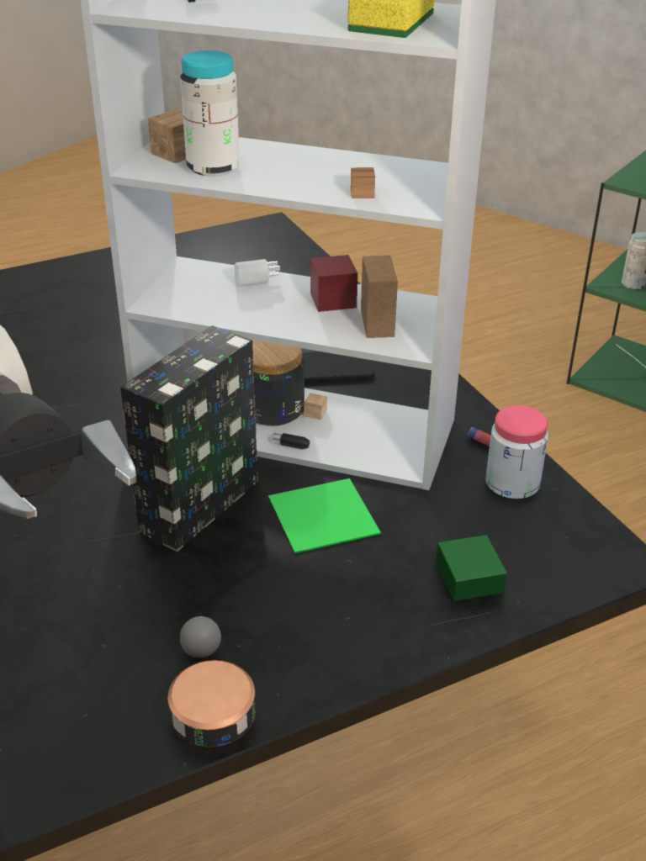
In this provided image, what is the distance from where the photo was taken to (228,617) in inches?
45.74

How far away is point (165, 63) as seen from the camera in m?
4.727

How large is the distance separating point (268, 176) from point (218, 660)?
546mm

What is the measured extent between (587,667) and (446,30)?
1.542m

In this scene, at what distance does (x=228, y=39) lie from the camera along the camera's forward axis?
444.4cm

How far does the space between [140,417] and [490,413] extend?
1.775ft

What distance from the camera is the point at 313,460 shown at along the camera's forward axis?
1.373 metres

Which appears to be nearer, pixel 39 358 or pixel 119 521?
pixel 119 521

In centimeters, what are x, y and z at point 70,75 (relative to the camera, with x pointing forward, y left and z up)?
(442.6, 105.8, 148.7)

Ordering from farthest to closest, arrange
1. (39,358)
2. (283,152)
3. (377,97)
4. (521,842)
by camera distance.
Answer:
(377,97) → (521,842) → (39,358) → (283,152)

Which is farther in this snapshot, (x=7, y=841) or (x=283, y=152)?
(x=283, y=152)

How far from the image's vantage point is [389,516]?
4.262 ft

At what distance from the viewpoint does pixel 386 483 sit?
4.430 ft

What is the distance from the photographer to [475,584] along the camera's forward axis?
1176 mm

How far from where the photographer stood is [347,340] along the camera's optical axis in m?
1.271

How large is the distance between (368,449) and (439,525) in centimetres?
16.2

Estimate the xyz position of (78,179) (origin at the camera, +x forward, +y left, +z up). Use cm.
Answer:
(427.3, 98.7, 101.4)
